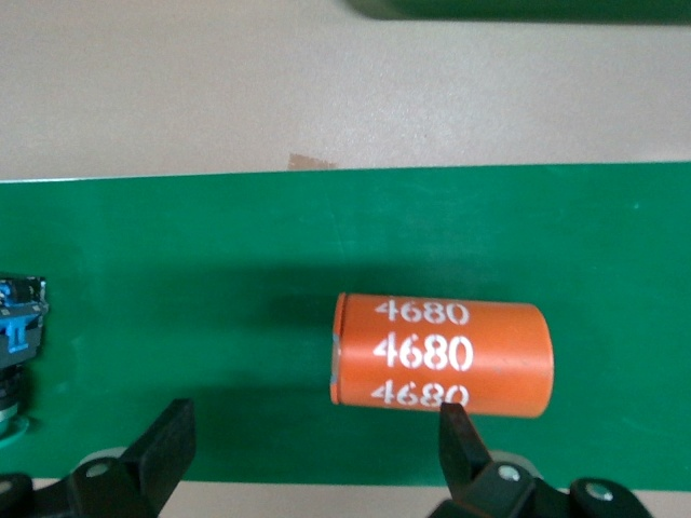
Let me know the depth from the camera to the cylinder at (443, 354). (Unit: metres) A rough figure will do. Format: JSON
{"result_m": 0.14}
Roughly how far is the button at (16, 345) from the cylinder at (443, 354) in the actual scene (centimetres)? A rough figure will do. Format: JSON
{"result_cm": 19}
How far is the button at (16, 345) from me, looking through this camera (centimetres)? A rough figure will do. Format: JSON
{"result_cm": 18}
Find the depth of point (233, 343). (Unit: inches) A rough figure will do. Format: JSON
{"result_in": 8}
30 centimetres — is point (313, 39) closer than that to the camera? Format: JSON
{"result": true}
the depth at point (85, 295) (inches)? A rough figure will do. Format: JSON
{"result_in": 8}
